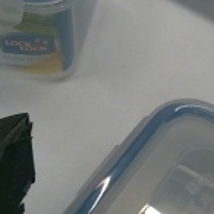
Find the distance between the spot at [2, 85] and the camera.
20.1 cm
Which object, the spot at [63, 0] or the spot at [173, 37], has more distance to the camera?
the spot at [173, 37]
What distance is the spot at [53, 66] from the camera at?
19.6 cm
The spot at [142, 103] — depth?
19.3 cm
If you stretched a string from the spot at [142, 103] straight to the spot at [100, 113], how long would it be?
2.7 cm
How far is the spot at [173, 37] located from the spot at [63, 0]?
10.1 cm
the depth at the spot at [100, 113]?
18.9 cm
how far the spot at [66, 82] from the spot at [53, 66]
1.4 cm
